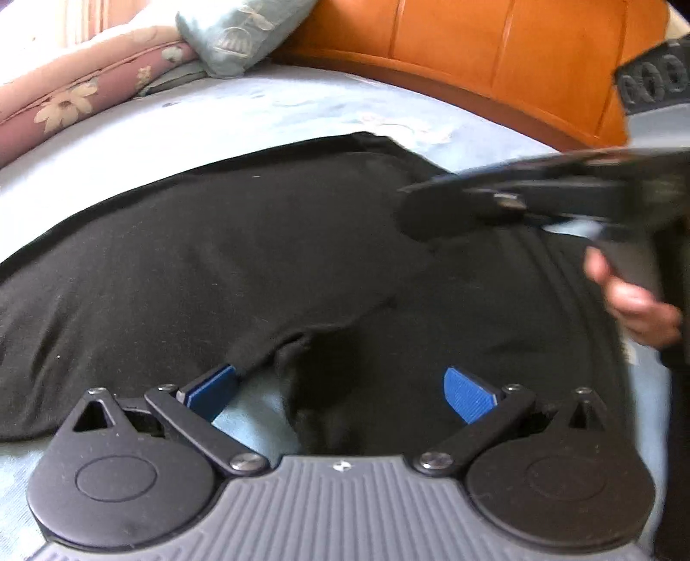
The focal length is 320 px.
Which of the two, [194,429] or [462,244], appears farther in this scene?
[462,244]

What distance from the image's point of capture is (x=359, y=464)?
0.198 feet

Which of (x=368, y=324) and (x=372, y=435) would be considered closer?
(x=372, y=435)

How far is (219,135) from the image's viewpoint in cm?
36.9

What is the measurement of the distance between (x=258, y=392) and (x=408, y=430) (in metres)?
0.074

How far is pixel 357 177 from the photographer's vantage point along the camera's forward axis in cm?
29.0

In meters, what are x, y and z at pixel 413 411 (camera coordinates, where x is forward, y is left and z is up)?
(0.149, -0.035, -0.059)

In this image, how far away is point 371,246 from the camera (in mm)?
228

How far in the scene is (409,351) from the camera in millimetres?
174

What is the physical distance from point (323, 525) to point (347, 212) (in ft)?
0.769

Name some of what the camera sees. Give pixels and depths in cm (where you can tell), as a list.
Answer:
- pink floral quilt [73,94]
- pale blue bed sheet [129,142]: 35.1 cm
- orange wooden headboard [497,55]: 46.3 cm
- pale blue pillow [233,30]: 55.2 cm
- black garment [214,268]: 19.9 cm

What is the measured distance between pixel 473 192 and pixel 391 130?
36.6 centimetres

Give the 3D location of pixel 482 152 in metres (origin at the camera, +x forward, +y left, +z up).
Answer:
(0.435, -0.218, 0.217)

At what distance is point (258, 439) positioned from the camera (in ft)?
0.424

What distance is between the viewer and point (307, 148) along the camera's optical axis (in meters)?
0.311

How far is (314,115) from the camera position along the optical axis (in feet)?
1.486

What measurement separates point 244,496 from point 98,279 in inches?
8.20

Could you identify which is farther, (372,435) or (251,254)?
(251,254)
